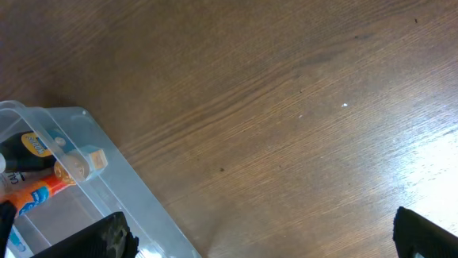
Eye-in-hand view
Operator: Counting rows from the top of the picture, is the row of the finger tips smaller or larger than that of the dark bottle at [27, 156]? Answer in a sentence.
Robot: The row number is larger for the finger tips.
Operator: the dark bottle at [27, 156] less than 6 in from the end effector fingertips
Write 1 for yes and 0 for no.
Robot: 0
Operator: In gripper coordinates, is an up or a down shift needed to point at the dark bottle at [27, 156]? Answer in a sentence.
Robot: For pointing at the dark bottle at [27, 156], the required vertical shift in the gripper's frame is down.
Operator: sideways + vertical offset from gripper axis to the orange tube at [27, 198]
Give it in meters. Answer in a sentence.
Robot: The in-plane displacement from the gripper axis to the orange tube at [27, 198] amounts to 0.26 m to the left and 0.12 m down.
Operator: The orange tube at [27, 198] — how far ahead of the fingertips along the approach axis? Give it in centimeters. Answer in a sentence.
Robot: Moving straight along its axis, the tool tip reaches the level of the orange tube at [27, 198] after 16 cm.
